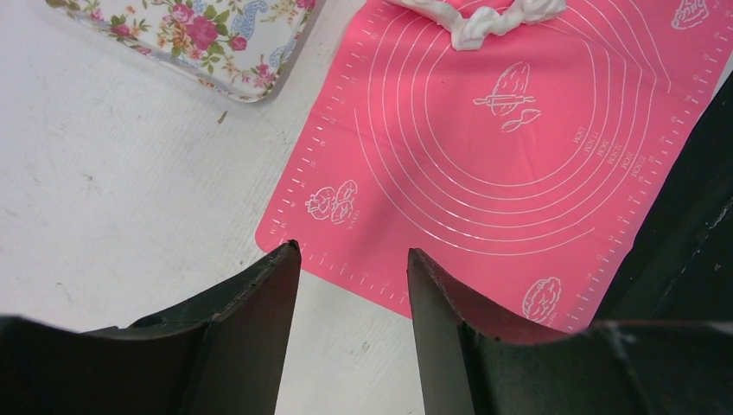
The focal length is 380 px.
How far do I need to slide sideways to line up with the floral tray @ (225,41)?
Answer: Left by 112 mm
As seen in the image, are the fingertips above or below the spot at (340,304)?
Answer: Above
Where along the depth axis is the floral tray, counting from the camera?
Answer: About 304 mm
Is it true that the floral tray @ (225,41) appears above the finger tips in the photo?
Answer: Yes
